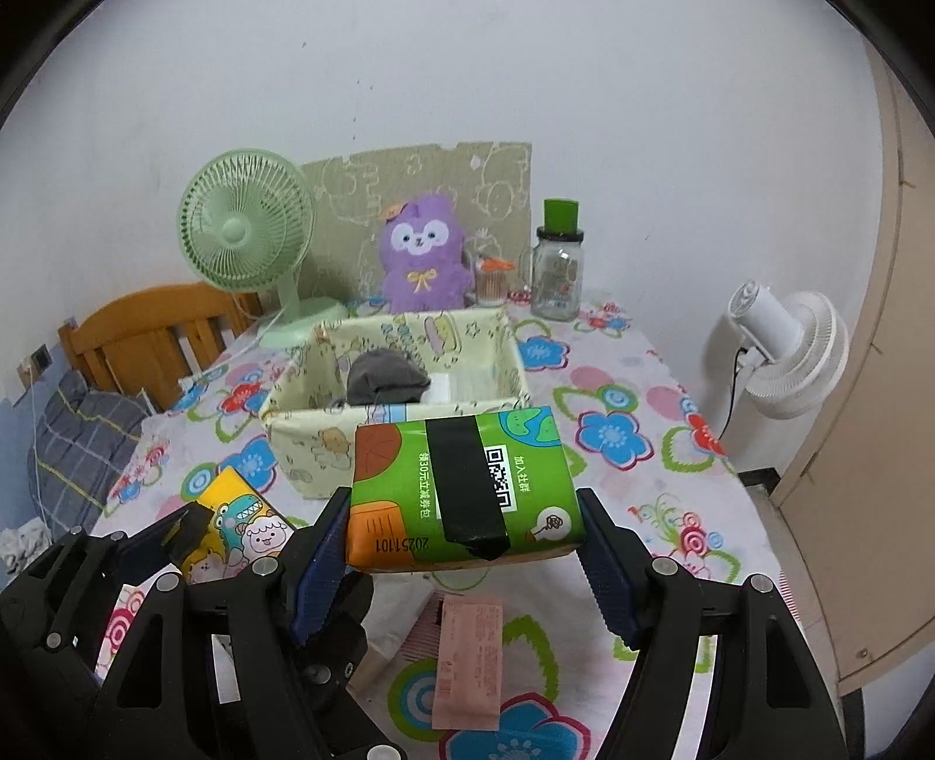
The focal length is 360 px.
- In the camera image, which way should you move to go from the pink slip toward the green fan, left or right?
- Left.
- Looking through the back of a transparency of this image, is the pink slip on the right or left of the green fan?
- Left.
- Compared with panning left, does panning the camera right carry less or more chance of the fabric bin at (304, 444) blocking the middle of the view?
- Less.
